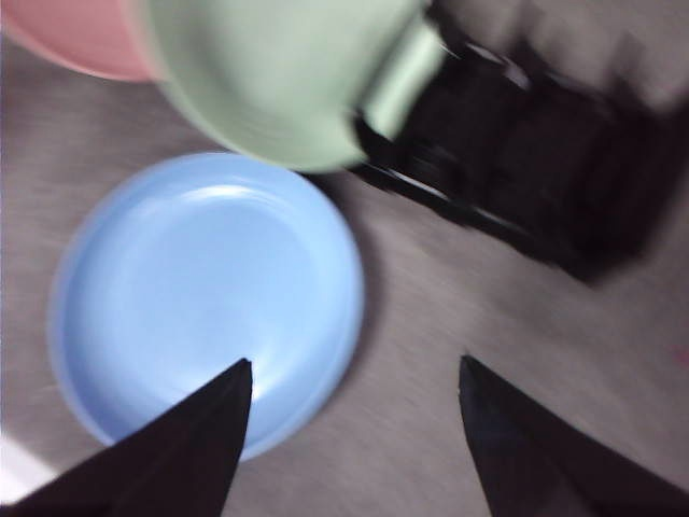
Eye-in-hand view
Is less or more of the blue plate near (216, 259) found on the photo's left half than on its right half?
More
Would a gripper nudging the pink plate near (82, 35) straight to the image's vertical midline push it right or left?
Right
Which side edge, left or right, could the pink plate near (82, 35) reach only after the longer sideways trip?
Right
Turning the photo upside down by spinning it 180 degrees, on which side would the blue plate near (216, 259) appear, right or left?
Right
